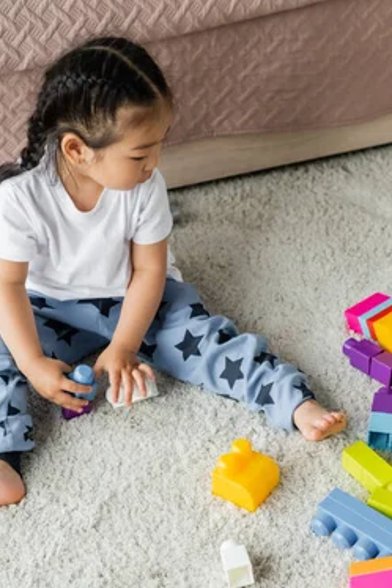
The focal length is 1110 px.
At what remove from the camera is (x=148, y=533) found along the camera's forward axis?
51.9 inches

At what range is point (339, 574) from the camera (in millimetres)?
1255

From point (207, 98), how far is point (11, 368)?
544 mm

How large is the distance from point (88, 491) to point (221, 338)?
0.28 meters

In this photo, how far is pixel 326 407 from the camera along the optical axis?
147 cm

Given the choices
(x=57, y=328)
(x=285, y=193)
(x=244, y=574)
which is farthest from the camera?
(x=285, y=193)

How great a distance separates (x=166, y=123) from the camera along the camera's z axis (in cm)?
132

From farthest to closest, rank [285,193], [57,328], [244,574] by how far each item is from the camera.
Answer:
1. [285,193]
2. [57,328]
3. [244,574]

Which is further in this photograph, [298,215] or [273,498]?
[298,215]

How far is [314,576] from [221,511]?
0.47 ft

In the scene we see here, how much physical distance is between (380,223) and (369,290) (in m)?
0.16

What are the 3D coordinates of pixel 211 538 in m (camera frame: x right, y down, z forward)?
(0.02, 0.29, 1.31)

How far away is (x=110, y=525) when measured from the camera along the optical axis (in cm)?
133

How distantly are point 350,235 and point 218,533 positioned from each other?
1.99 ft

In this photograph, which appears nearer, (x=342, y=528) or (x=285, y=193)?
(x=342, y=528)

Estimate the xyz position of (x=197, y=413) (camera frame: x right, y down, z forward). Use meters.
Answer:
(0.00, 0.16, 1.47)

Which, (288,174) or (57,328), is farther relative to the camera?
(288,174)

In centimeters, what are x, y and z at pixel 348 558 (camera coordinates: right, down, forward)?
(17, 30, 127)

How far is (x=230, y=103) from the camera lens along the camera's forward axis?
5.75 feet

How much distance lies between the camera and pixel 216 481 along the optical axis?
134cm

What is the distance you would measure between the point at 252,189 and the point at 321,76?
220mm

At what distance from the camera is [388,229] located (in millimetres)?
1749

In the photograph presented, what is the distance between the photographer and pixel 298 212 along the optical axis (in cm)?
180
